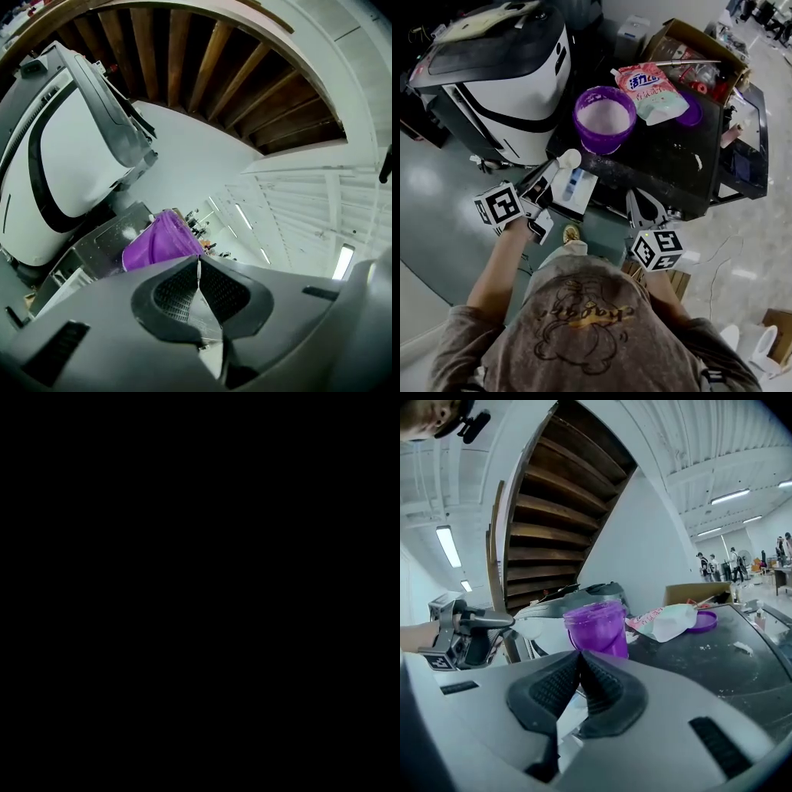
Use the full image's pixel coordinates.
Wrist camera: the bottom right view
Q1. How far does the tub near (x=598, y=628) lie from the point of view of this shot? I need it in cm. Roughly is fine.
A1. 24 cm

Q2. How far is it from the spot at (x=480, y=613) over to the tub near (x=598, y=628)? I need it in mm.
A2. 240 mm

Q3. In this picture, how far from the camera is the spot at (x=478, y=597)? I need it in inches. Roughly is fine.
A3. 72 in

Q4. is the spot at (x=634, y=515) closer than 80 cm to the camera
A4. no

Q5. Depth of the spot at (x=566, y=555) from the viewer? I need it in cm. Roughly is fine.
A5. 158 cm

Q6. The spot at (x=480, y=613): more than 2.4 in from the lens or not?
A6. yes

